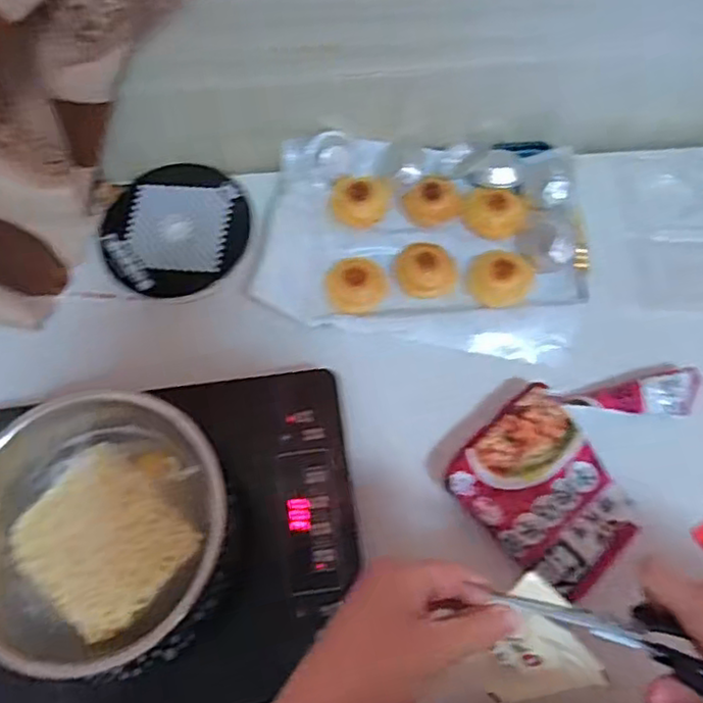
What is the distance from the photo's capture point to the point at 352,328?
2.224 feet

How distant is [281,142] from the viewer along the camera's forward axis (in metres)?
0.78

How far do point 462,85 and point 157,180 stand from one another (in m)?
0.37

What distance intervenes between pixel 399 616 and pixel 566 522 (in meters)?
0.28

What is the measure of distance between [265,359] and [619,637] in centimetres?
41.1

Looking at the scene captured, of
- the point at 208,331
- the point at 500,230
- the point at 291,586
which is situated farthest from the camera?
the point at 500,230

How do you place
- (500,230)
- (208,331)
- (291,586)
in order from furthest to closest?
1. (500,230)
2. (208,331)
3. (291,586)

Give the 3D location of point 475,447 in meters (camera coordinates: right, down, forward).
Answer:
(0.114, 0.088, 0.619)

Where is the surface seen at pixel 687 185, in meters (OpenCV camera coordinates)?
(0.379, -0.188, 0.764)

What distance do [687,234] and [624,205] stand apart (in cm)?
7.1

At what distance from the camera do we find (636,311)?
74.2 cm

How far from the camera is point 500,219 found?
2.432 feet

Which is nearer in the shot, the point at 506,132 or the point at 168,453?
the point at 168,453

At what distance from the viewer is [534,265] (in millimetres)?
713

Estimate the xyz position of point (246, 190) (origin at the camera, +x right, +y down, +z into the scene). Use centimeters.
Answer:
(-12.4, -18.9, 77.6)

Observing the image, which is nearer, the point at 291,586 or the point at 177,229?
the point at 291,586

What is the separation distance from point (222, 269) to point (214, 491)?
29.6 cm

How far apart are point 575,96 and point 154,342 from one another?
0.54 meters

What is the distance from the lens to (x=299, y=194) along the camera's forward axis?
723 mm

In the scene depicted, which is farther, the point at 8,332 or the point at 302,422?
the point at 8,332

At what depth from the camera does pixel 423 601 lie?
365 mm

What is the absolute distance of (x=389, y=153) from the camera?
0.77 metres

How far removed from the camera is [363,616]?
36.0 cm
